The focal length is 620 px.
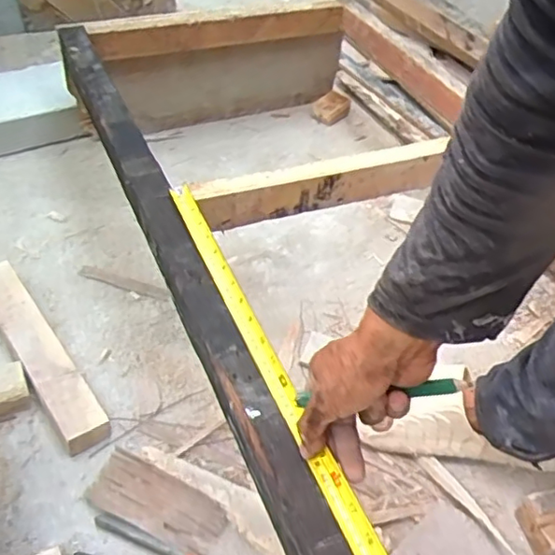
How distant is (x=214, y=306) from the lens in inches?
24.54

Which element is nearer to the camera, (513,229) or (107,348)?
(513,229)

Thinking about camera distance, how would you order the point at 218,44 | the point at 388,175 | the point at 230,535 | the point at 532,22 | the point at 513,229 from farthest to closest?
the point at 218,44 → the point at 388,175 → the point at 230,535 → the point at 513,229 → the point at 532,22

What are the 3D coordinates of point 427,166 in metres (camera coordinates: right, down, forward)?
(0.214, -0.158, 0.883)

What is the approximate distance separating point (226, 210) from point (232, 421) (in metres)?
0.31

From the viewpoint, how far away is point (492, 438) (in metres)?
0.77

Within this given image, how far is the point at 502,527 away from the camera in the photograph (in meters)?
0.76

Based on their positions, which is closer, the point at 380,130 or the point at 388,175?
the point at 388,175

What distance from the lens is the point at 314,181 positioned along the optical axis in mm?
818

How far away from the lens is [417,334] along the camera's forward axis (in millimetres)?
428

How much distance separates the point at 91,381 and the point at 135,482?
0.18 meters

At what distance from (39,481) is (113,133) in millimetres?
468

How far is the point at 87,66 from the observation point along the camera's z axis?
103.2 centimetres

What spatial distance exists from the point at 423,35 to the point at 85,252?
1080 millimetres

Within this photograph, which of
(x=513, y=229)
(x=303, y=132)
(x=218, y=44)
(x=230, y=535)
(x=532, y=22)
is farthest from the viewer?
(x=303, y=132)

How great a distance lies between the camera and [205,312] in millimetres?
620

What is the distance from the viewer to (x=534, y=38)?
11.59 inches

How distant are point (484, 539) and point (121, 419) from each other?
18.71 inches

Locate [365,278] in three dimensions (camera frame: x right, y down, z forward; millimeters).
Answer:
(147, 2, 1032)

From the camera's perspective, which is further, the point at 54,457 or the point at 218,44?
the point at 218,44

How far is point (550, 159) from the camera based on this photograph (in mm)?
321

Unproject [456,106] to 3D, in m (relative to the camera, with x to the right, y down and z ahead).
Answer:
(0.320, -0.307, 1.106)

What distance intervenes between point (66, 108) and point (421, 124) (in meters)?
0.76
